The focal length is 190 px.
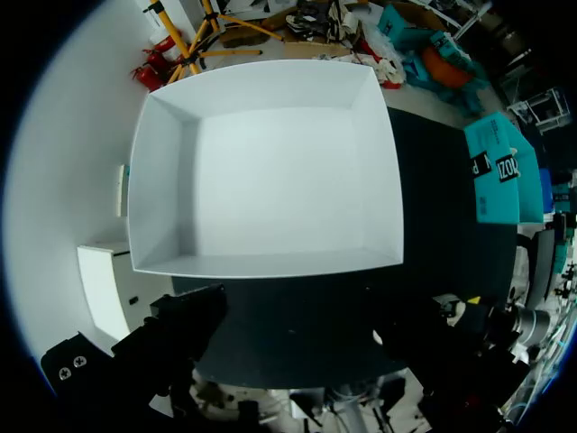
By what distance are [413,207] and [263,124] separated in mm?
354

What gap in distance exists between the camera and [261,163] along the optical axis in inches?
13.49

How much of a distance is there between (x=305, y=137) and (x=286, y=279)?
0.27m

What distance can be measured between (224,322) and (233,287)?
91mm

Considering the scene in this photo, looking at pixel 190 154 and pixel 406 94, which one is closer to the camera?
pixel 190 154

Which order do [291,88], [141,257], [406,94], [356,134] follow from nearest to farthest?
[141,257] < [291,88] < [356,134] < [406,94]

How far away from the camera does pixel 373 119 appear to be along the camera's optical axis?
0.803ft

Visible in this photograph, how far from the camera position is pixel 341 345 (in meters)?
0.35

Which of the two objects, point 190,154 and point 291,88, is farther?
point 190,154

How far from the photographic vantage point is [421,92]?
1175 mm

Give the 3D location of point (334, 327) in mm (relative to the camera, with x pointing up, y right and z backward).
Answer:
(-220, 87, -348)

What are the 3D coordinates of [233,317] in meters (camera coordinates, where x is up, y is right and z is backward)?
(-0.201, -0.123, -0.347)

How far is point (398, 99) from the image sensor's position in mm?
1175

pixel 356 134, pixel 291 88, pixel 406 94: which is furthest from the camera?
pixel 406 94

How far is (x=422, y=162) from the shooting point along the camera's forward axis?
34.6cm

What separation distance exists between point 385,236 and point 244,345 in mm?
360

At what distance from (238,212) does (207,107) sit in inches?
8.85

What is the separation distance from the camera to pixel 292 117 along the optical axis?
0.34 meters

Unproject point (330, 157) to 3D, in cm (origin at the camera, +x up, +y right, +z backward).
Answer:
(12.1, 7.0, -34.3)

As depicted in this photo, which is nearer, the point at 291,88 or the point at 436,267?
the point at 291,88

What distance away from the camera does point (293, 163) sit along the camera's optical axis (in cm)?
34.3

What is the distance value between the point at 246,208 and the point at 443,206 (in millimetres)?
440

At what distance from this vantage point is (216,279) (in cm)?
34.7
